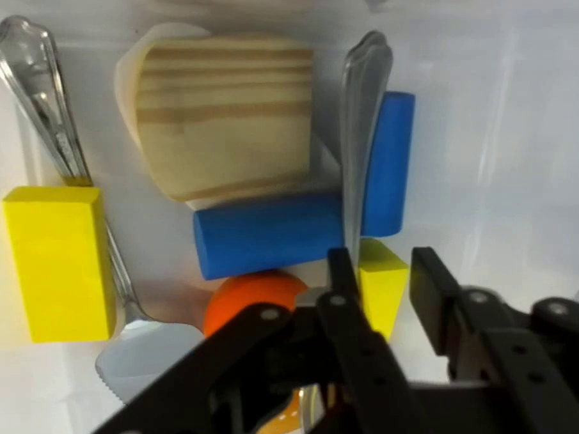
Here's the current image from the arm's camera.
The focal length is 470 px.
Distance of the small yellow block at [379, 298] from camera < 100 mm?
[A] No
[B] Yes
A
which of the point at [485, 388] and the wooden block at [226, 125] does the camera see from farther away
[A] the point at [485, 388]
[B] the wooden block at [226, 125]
B
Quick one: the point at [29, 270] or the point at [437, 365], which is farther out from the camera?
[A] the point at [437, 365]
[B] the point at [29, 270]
A
